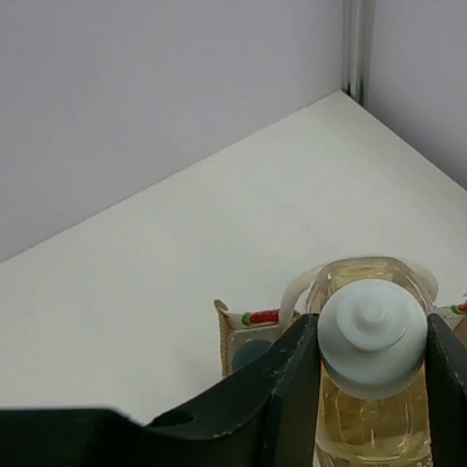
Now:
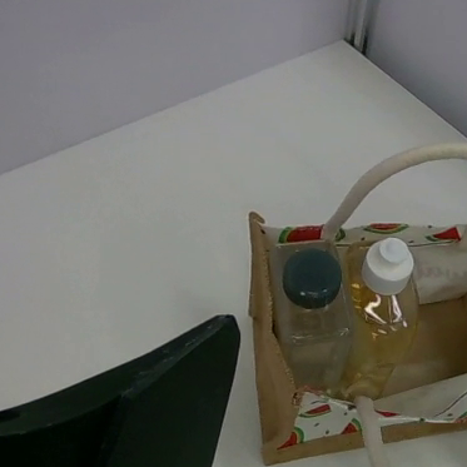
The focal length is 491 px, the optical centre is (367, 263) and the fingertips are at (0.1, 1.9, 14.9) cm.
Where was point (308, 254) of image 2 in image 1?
[255, 345]
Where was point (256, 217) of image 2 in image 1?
[220, 304]
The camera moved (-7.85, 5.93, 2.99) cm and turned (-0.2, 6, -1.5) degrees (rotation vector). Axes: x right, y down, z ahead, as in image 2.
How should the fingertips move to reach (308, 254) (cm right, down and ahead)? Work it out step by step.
Match in image 1: (255, 345)
Lens distortion: small
Corrected for the turn = (255, 345) rotated by (0.2, -6, 1.5) degrees = (197, 342)
Parallax in x = 197 - 308 = -111 px
Pixels from centre = 197 - 367 = -170 px
Depth = (focal length * move right - pixels from centre * move ahead) / parallax = (491 * (-7.85) - (-170) * 2.99) / (-111) = (-3854.35 - (-508.3)) / (-111) = -3346.05 / (-111) = 30.1 cm
Right of the camera = (x - centre x) * depth / focal length = (308 - 367) * 30.1 / 491 = -3.6 cm
Down from the camera = (y - centre y) * depth / focal length = (254 - 263) * 30.1 / 491 = -0.6 cm
Offset = (right, down, depth) - fingertips = (-3.6, -0.6, 30.1) - (0.1, 1.9, 14.9) = (-3.7, -2.5, 15.2) cm
Between the fingers? no
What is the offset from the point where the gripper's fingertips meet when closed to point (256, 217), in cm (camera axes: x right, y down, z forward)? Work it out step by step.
Match in image 1: (220, 304)
Lens distortion: small
Corrected for the turn = (220, 304) rotated by (0.2, -6, 1.5) degrees = (161, 299)
Parallax in x = 161 - 256 = -95 px
Pixels from centre = 161 - 367 = -206 px
Depth = (focal length * move right - pixels from centre * move ahead) / parallax = (491 * (-7.85) - (-206) * 2.99) / (-95) = (-3854.35 - (-615.94)) / (-95) = -3238.41 / (-95) = 34.1 cm
Right of the camera = (x - centre x) * depth / focal length = (256 - 367) * 34.1 / 491 = -7.7 cm
Down from the camera = (y - centre y) * depth / focal length = (217 - 263) * 34.1 / 491 = -3.2 cm
Offset = (right, down, depth) - fingertips = (-7.7, -3.2, 34.1) - (0.1, 1.9, 14.9) = (-7.8, -5.1, 19.2) cm
Between the fingers? no
